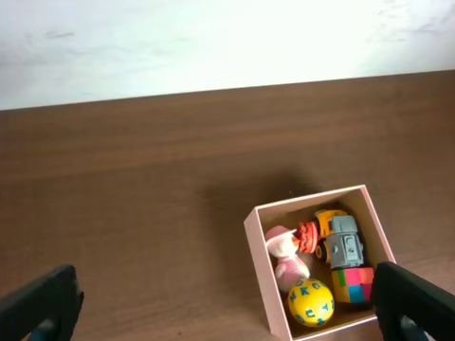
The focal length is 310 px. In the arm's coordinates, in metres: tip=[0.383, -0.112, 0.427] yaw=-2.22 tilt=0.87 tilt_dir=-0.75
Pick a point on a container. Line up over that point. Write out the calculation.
Container: pixel (263, 270)
Going straight down, the gripper lands at: (195, 298)
Error right in the image ≈ 0.099 m
Error up in the image ≈ 0.040 m
Image right, in the arm's axes = (cos(yaw), sin(yaw)) = (cos(-2.22), sin(-2.22)) = (-0.605, -0.797)
Image up, in the arm's axes = (-sin(yaw), cos(yaw)) = (0.797, -0.605)
Move = error right × image right + error up × image up = 0.099 × (-0.605, -0.797) + 0.040 × (0.797, -0.605) = (-0.028, -0.103) m
Target = tip + move = (0.383, -0.112) + (-0.028, -0.103) = (0.355, -0.215) m
Distance to move = √((-0.028)² + (-0.103)²) = 0.107 m
Lined up before moving (within 0.02 m)? 0.107 ≥ 0.02, so no
